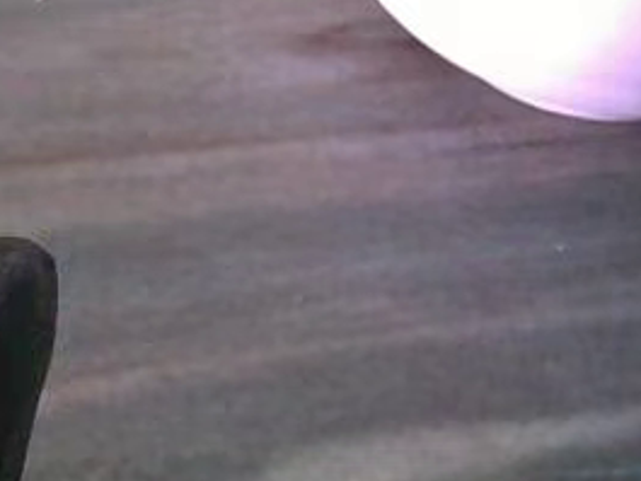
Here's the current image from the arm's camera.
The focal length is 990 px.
| the point at (131, 245) distance from lens | 17.7 centimeters. |
| closer to viewer the point at (618, 88) vs the point at (402, 59) | The point at (618, 88). |
| camera range to the point at (177, 54) | 22.1 centimeters. |
| estimated 3D distance, the point at (618, 88) to the point at (593, 240) | 2.8 centimeters. |
| spatial distance the point at (177, 54) to the point at (131, 245) | 6.1 centimeters. |
| distance the point at (402, 59) to the point at (627, 409) | 10.0 centimeters. |
| the point at (627, 409) depth | 15.4 centimeters. |
